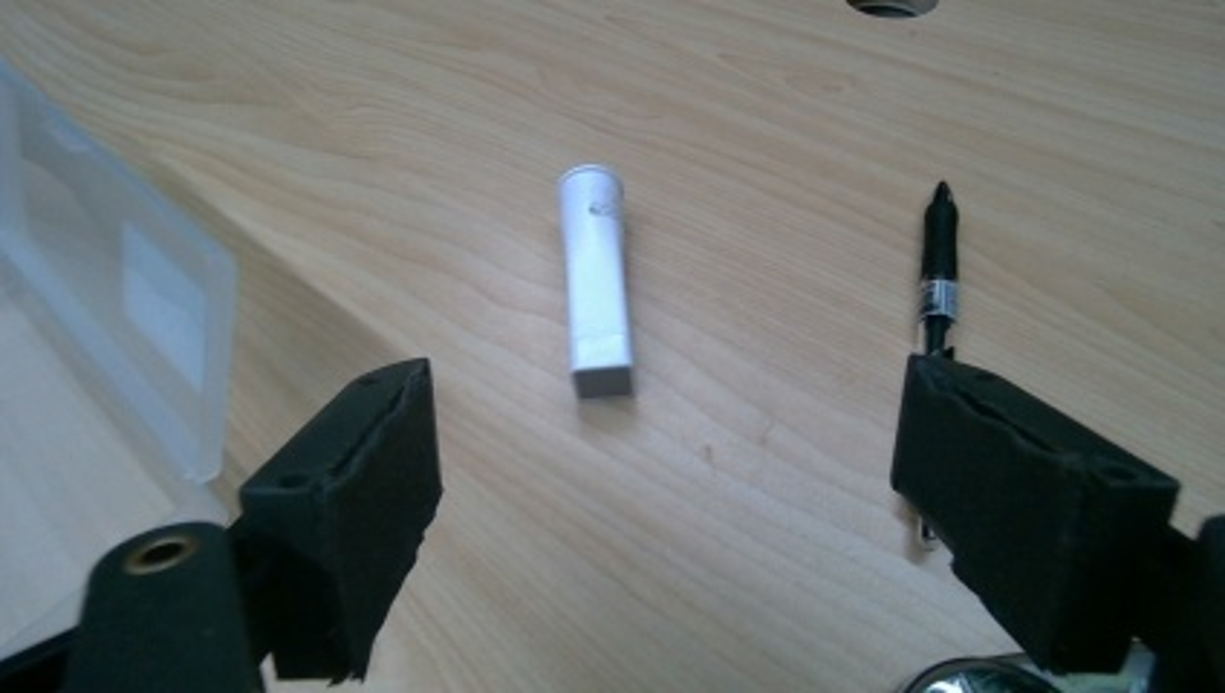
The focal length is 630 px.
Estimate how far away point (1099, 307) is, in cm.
21.0
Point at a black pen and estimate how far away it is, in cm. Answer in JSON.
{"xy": [937, 267], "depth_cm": 21.5}
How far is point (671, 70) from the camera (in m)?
0.31
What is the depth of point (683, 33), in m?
0.33
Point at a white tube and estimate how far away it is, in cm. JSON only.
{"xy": [599, 284], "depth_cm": 20.3}
